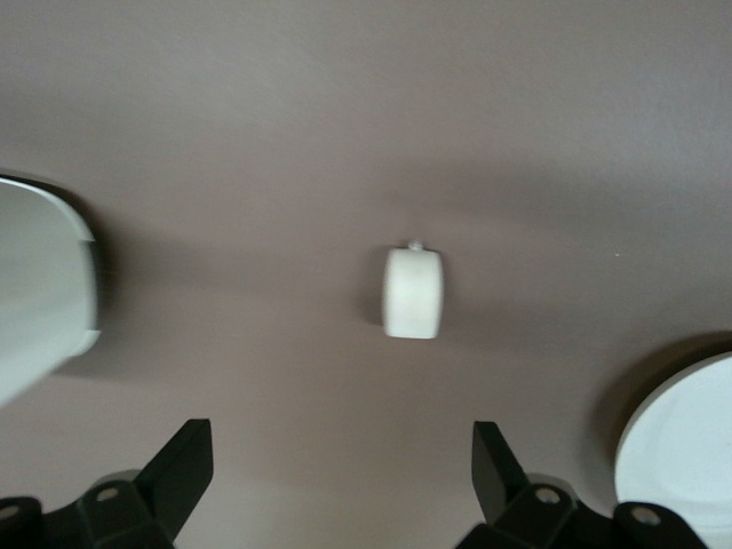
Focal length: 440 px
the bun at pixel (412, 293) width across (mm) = 39
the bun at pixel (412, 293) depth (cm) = 29.1
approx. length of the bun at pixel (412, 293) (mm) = 68
